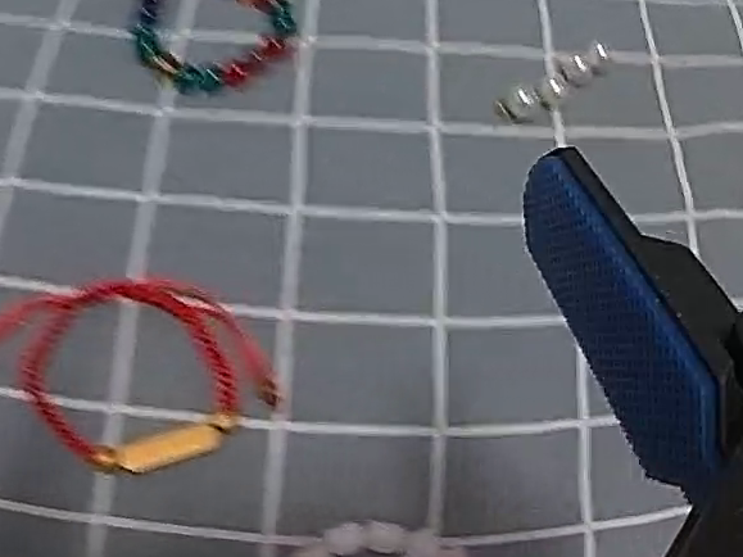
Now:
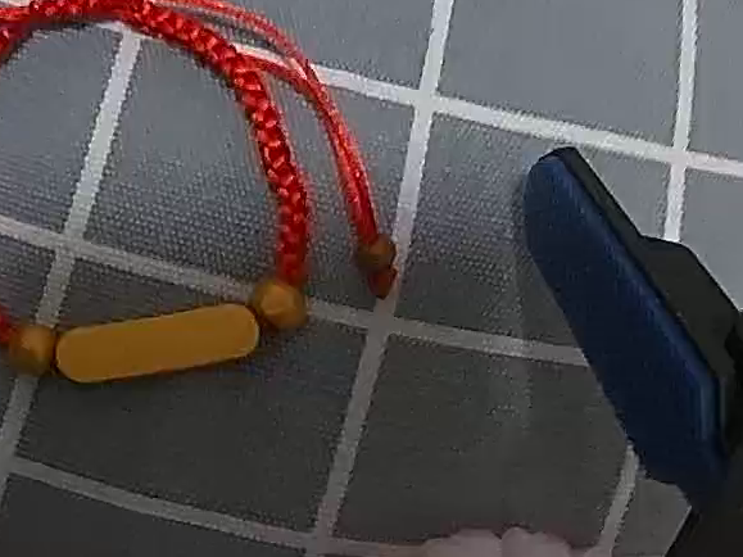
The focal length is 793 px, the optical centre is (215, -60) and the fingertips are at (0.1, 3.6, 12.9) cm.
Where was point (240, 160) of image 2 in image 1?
[194, 356]
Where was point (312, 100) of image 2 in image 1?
[226, 323]
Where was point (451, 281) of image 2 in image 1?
[315, 402]
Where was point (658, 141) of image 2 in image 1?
[425, 315]
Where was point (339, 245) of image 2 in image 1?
[249, 390]
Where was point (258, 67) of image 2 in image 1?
[196, 310]
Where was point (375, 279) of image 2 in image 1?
[271, 404]
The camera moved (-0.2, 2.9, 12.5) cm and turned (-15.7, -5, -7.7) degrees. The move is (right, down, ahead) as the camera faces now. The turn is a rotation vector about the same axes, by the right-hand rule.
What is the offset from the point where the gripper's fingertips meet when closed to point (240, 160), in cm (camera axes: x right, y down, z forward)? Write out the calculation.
Same point in image 1: (194, 356)
Lens distortion: too large to triangulate
Depth ~ 12.0 cm
Right of the camera = (x - centre x) * depth / focal length = (240 - 215) * 12.0 / 793 = 0.4 cm
Down from the camera = (y - centre y) * depth / focal length = (160 - (-60)) * 12.0 / 793 = 3.3 cm
Offset = (right, down, depth) - fingertips = (0.4, 3.3, 12.0) - (0.1, 3.6, 12.9) = (0.3, -0.3, -0.9) cm
Between the fingers? yes
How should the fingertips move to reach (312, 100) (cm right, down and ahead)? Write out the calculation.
Same point in image 1: (226, 323)
Lens distortion: too large to triangulate
Depth ~ 12.4 cm
Right of the camera = (x - centre x) * depth / focal length = (312 - 215) * 12.4 / 793 = 1.5 cm
Down from the camera = (y - centre y) * depth / focal length = (100 - (-60)) * 12.4 / 793 = 2.5 cm
Offset = (right, down, depth) - fingertips = (1.5, 2.5, 12.4) - (0.1, 3.6, 12.9) = (1.4, -1.1, -0.5) cm
Between the fingers? maybe
